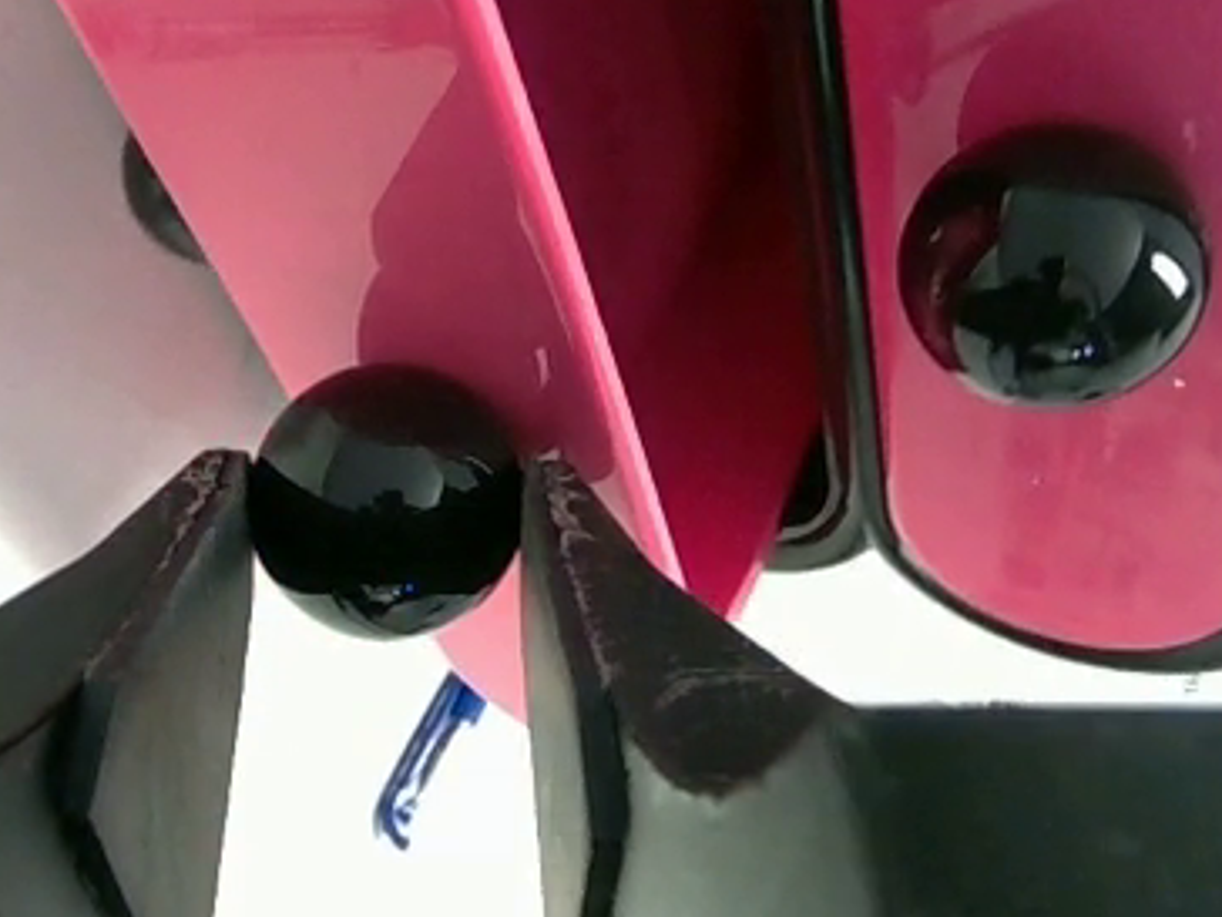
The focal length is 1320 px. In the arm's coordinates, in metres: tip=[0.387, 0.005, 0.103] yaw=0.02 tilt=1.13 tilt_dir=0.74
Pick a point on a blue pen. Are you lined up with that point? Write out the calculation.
Blue pen: at (404, 794)
Spot straight below the gripper: (387, 486)
Error right in the image ~ 0.134 m
Error up in the image ~ -0.145 m
Image right, in the arm's axes = (cos(yaw), sin(yaw)) = (cos(0.02), sin(0.02)) = (1.000, 0.020)
Image up, in the arm's axes = (-sin(yaw), cos(yaw)) = (-0.020, 1.000)
Move = error right * image right + error up * image up = 0.134 * (1.000, 0.020) + (-0.145) * (-0.020, 1.000) = (0.137, -0.142) m
Target = tip + move = (0.387, 0.005) + (0.137, -0.142) = (0.524, -0.137) m
Distance to move = sqrt(0.137**2 + (-0.142)**2) = 0.197 m
Lined up (within 0.02 m)? 0.197 >= 0.02, so no
